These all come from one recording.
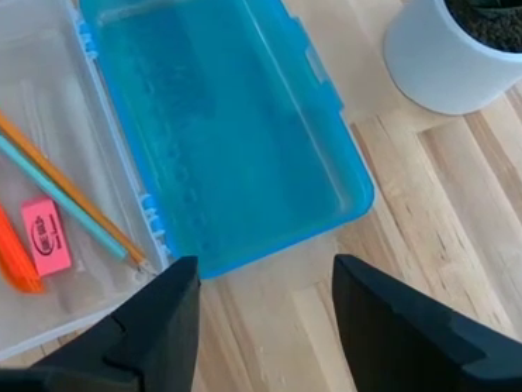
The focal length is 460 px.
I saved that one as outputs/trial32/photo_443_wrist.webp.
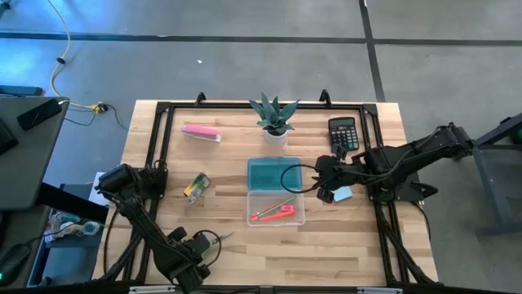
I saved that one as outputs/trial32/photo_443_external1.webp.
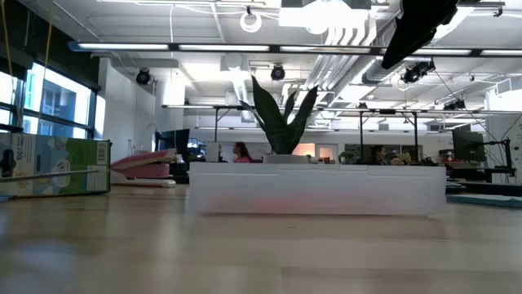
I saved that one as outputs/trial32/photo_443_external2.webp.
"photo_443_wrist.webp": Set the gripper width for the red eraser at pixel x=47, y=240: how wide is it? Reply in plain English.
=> The width across the red eraser at pixel x=47, y=240 works out to 2.0 centimetres.
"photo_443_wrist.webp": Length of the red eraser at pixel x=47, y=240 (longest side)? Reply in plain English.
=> The longest visible dimension of the red eraser at pixel x=47, y=240 is 4.7 centimetres.
